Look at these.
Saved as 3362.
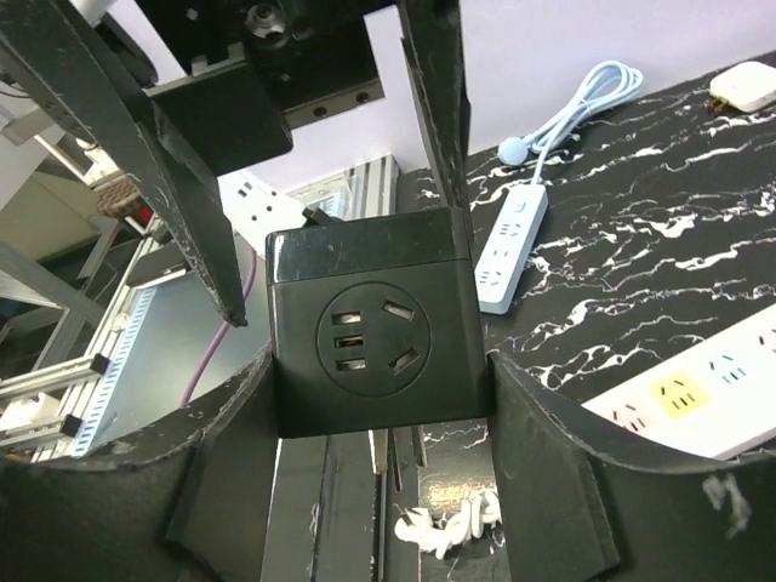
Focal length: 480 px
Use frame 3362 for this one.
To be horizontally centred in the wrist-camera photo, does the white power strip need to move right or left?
Left
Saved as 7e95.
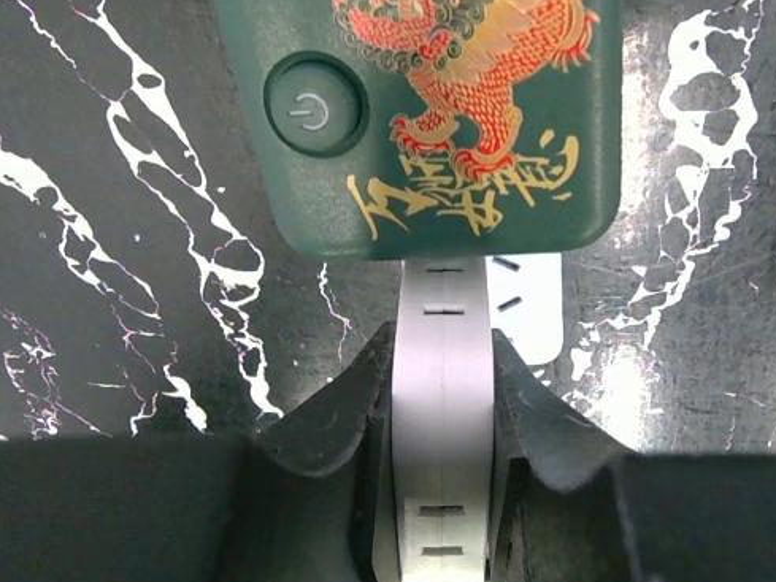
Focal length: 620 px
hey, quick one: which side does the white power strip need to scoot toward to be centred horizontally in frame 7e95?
Left
